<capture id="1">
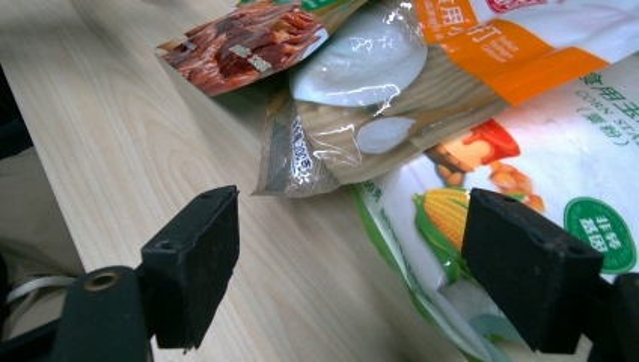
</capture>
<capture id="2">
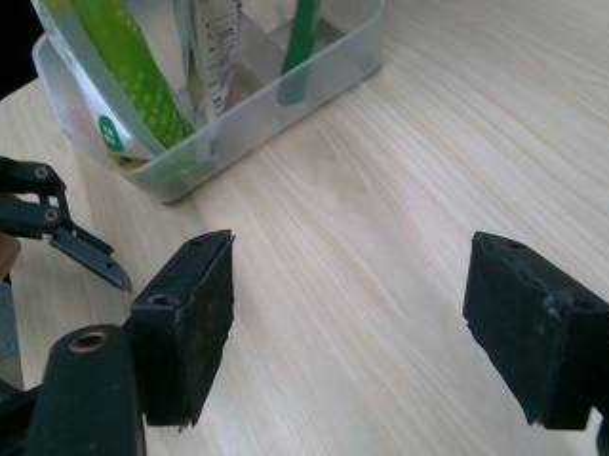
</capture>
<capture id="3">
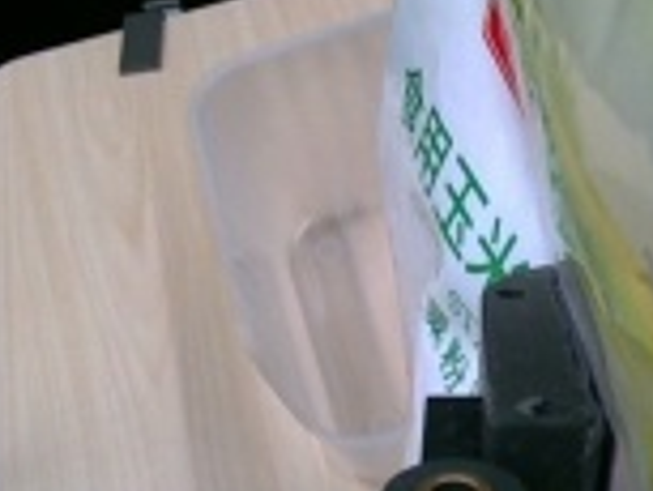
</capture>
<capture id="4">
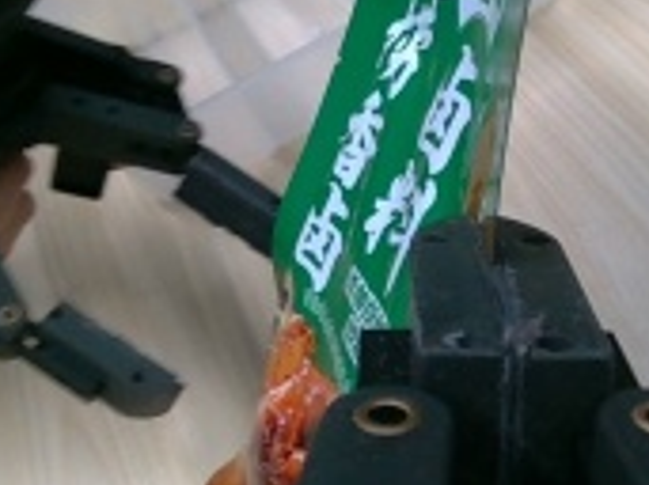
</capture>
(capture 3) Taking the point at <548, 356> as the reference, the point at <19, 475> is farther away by 282mm.
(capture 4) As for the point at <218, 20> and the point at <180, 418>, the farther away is the point at <218, 20>.
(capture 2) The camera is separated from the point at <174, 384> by 71mm.
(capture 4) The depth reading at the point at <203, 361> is 315mm.
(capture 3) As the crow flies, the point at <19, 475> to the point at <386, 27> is 218mm.
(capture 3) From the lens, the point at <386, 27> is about 353mm away.
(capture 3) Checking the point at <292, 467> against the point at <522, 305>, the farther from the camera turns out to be the point at <292, 467>.
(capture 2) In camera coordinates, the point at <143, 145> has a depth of 260mm.
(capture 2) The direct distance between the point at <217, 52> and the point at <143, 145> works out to 83mm.
